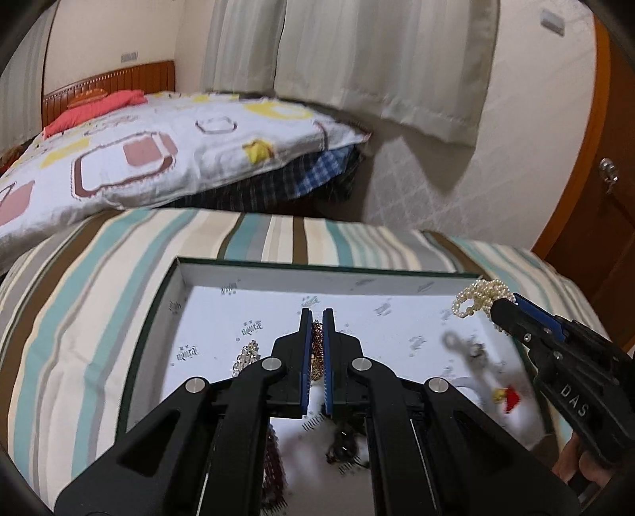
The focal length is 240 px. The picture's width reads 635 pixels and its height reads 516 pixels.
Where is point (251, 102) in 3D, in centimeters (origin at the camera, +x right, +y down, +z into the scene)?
(-27.6, -64.3, 84.8)

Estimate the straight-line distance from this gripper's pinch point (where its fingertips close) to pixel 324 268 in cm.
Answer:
9.3

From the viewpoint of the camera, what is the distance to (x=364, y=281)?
0.231 metres

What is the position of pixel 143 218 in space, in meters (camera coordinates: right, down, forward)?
(-0.267, -0.058, 0.301)

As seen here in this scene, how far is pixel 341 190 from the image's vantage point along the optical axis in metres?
0.958

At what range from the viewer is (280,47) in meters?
0.783

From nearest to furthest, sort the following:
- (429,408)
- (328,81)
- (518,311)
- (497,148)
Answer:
1. (429,408)
2. (518,311)
3. (497,148)
4. (328,81)

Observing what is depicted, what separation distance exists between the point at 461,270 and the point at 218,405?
325mm

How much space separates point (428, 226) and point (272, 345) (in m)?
0.819

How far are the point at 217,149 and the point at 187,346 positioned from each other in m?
0.491

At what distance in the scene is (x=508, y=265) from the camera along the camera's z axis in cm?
35.3

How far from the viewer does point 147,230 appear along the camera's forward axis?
27.0 cm

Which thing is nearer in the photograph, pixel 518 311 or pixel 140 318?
pixel 518 311

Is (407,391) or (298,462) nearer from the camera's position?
(407,391)

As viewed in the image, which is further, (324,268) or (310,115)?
(310,115)

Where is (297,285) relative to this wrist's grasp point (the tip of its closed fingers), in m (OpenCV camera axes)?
(-0.018, -0.007, 0.095)

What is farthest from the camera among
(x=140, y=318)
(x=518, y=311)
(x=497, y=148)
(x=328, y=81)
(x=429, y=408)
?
(x=328, y=81)

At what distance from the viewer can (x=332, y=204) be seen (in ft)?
3.585

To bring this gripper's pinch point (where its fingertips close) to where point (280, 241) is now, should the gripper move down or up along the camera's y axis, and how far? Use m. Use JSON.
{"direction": "up", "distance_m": 0.052}

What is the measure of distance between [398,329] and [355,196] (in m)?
0.860

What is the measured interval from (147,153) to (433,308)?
615mm

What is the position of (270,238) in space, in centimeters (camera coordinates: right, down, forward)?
(-5.7, -2.1, 29.3)

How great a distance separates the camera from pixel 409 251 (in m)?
0.311

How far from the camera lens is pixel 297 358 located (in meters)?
0.080

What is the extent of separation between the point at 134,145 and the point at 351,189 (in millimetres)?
813

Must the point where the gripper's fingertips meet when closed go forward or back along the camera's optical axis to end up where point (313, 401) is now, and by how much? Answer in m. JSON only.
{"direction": "forward", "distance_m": 0.025}

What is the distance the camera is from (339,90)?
69.1 centimetres
